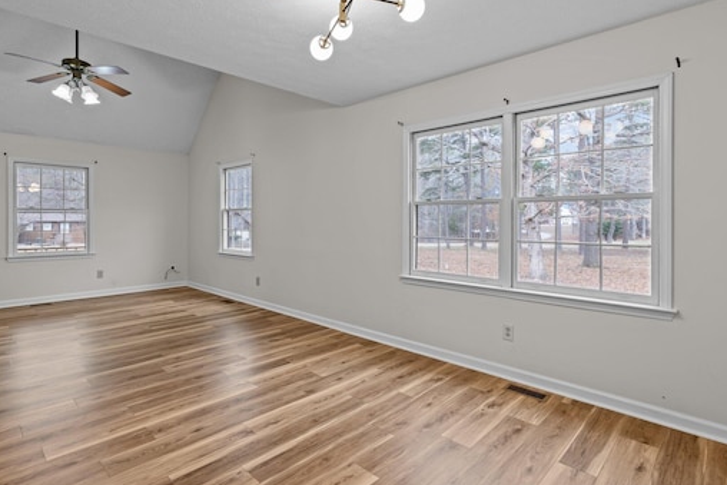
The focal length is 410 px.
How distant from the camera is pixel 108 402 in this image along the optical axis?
106 inches

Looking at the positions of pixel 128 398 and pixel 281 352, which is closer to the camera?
pixel 128 398

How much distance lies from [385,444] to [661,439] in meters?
1.55

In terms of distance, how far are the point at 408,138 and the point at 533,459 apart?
2672 millimetres

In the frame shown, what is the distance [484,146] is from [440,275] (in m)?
1.18

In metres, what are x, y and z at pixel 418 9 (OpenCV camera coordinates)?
(0.25, -1.05, 1.79)

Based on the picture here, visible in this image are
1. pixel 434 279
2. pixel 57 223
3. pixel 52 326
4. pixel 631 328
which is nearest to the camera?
pixel 631 328

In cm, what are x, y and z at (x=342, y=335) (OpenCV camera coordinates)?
(-22, 96, 432)

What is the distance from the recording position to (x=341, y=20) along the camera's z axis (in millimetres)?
1813

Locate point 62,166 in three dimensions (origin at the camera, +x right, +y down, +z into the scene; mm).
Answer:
(-4372, -1108, 5761)

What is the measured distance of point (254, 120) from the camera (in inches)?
219

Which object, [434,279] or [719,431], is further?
[434,279]

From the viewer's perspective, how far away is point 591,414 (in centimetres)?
268

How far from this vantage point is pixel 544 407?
276 cm

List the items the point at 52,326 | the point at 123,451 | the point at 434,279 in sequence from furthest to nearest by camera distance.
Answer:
1. the point at 52,326
2. the point at 434,279
3. the point at 123,451

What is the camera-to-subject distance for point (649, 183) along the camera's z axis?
2635mm

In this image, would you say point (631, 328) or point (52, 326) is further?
point (52, 326)

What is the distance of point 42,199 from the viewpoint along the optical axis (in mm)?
5670

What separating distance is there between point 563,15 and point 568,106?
657 mm

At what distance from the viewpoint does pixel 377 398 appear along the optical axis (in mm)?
2854

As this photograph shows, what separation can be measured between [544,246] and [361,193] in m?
1.85

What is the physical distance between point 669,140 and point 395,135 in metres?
2.11

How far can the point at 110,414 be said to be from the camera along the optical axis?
2.55 m
